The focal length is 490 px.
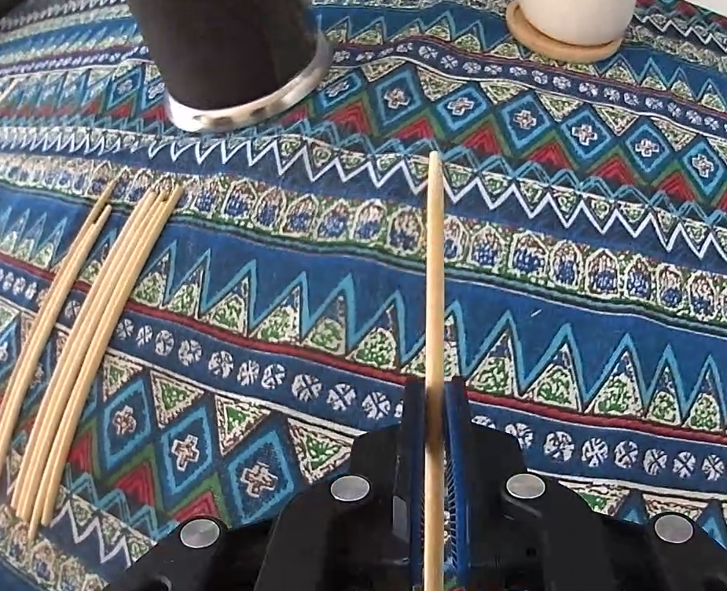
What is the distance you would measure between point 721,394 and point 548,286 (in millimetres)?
95

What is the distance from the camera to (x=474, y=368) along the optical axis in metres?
0.192

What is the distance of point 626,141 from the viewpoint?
23.2cm

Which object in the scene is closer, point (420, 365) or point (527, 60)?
point (420, 365)

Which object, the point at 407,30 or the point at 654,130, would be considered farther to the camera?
the point at 407,30

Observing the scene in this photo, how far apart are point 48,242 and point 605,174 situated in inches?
12.98

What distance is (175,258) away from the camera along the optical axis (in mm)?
237

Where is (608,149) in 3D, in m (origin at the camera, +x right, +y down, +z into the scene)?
(0.132, -0.079, 0.230)

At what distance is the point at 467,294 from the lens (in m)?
0.206

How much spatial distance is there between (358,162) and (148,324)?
0.443ft

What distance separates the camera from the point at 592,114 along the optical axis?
0.801 feet

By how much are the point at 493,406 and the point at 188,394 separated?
131 millimetres

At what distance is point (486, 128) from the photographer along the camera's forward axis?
244 millimetres

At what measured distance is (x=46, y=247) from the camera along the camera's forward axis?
258 millimetres

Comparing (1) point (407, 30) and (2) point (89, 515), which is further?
(1) point (407, 30)

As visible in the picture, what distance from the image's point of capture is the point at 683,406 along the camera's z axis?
16.9cm

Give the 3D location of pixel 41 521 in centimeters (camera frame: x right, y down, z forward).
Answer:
(-16.3, 11.2, 18.2)

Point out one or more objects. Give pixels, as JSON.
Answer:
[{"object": "tan chopstick", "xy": [435, 262]}]
